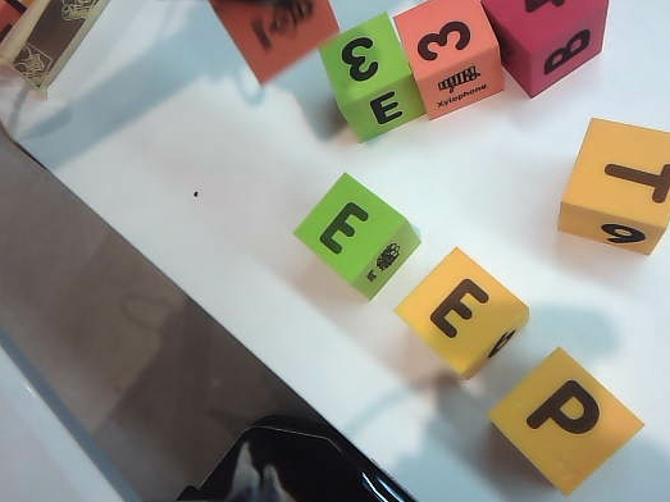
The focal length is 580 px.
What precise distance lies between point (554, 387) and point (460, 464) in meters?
0.08

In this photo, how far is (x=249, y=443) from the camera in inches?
41.10

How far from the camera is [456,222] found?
377mm

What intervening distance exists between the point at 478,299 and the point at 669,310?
108 millimetres

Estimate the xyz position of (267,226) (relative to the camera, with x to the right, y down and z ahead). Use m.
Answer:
(-0.049, -0.018, 0.420)

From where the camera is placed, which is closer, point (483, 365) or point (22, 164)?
point (483, 365)

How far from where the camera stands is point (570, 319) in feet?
1.12

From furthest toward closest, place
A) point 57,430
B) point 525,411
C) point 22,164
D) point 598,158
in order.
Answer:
point 22,164 > point 57,430 > point 598,158 > point 525,411

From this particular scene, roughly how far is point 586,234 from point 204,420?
1043mm

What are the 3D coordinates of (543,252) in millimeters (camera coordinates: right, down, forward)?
(125, 1, 355)

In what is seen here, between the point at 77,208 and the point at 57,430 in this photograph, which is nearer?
the point at 57,430

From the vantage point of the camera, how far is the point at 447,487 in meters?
0.34

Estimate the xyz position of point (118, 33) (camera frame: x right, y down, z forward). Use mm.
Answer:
(-194, -194, 521)

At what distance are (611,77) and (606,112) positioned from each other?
0.92 inches

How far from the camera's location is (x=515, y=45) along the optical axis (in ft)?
1.14

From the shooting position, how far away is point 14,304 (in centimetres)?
147.6

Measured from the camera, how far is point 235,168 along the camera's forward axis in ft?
1.45

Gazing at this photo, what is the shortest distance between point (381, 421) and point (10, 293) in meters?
1.43

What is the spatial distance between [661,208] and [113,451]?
1267 mm

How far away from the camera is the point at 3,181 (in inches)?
63.32

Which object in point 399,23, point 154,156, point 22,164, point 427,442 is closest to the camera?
point 427,442

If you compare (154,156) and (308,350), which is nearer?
(308,350)

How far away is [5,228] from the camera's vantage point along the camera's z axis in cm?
155.8
